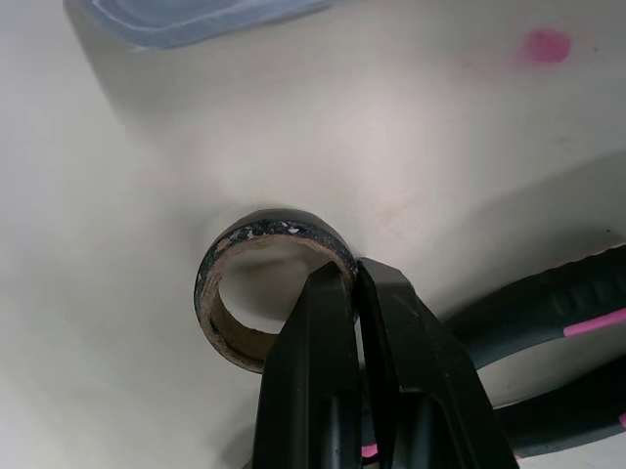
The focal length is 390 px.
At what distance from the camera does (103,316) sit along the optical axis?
0.11 m

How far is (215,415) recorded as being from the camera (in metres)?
0.13

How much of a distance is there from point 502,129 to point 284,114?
4.7cm

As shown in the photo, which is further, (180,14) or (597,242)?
(597,242)

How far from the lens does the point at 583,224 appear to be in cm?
9.1

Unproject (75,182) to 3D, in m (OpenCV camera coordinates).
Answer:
(-0.060, -0.014, 0.093)

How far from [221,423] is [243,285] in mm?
59

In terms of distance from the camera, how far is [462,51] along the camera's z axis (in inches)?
2.95

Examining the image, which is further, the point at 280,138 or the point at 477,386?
the point at 280,138

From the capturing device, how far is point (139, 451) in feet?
0.47

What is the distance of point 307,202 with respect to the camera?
0.09 meters

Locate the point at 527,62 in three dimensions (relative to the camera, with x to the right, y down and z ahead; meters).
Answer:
(0.042, -0.035, 0.076)

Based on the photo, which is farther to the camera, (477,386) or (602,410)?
(602,410)

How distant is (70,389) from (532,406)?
0.15 metres

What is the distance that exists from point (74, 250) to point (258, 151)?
0.196 ft

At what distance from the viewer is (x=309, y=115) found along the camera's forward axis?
82 millimetres

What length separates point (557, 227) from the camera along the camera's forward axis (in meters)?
0.09
